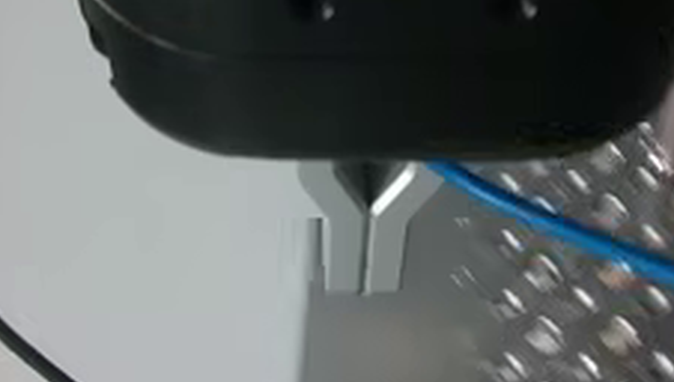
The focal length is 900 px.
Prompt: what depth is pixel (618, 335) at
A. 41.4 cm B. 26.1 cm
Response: B.

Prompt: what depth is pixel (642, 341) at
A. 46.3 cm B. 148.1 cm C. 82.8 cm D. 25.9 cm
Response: D.

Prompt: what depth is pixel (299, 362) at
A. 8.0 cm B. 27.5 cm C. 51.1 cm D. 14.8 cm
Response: B.

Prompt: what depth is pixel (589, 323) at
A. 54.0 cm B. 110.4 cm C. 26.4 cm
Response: C.

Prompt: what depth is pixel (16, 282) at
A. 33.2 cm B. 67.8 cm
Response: A.

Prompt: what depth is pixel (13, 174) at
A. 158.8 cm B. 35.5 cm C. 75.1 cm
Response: B.

